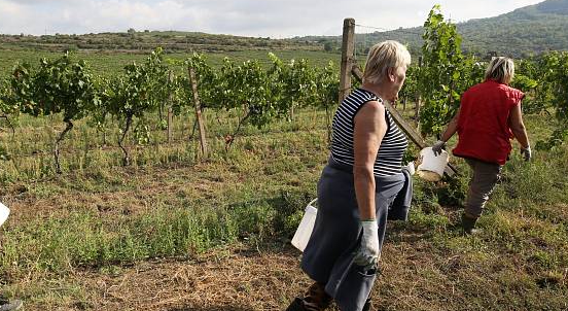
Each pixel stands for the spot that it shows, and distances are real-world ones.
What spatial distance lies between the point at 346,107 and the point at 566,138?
286 inches

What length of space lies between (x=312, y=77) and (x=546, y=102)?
24.4ft

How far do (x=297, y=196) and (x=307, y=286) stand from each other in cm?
207

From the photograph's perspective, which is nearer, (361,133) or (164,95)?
(361,133)

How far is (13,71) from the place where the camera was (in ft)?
24.4

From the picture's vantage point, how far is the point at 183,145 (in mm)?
9550

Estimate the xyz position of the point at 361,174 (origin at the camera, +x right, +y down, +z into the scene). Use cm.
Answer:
(37, 9, 217)

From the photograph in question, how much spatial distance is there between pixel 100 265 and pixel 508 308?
3.45 metres

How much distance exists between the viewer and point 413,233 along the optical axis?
4.80 metres

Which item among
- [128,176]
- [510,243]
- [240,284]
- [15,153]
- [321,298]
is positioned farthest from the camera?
[15,153]

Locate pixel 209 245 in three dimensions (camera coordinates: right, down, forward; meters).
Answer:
(-0.77, 0.93, 4.37)

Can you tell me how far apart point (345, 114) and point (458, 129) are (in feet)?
8.98

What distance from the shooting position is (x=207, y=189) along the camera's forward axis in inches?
262

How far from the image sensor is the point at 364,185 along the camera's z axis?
2.18 metres

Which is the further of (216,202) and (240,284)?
(216,202)

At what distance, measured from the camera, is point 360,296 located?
247cm

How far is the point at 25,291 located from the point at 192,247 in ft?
5.06

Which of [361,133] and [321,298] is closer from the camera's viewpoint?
[361,133]

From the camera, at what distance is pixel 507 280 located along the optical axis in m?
3.77

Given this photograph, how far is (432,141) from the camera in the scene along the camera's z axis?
808 centimetres

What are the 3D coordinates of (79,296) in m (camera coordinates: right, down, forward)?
(-1.66, 1.14, 3.31)

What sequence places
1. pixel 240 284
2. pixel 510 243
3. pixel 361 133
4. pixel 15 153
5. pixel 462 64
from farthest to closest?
pixel 15 153 → pixel 462 64 → pixel 510 243 → pixel 240 284 → pixel 361 133

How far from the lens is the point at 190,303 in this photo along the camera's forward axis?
3.33 meters
